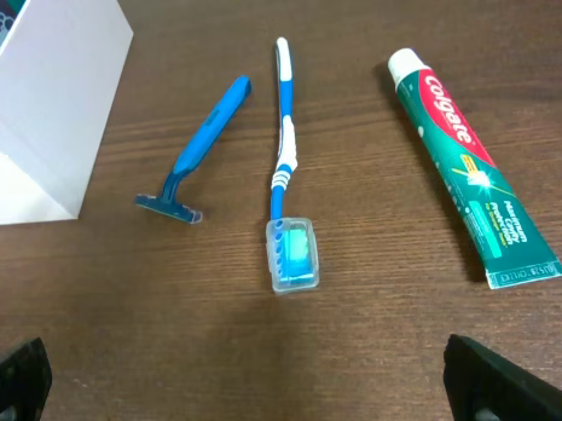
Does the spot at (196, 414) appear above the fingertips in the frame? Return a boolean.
False.
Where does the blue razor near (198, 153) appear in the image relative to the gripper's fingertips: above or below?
Above.
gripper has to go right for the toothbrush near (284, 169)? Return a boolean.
True
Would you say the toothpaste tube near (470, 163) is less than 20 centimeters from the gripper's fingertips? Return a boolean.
True
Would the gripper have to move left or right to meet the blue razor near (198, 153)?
Left.
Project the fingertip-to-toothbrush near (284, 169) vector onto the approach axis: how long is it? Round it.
Around 14 centimeters.
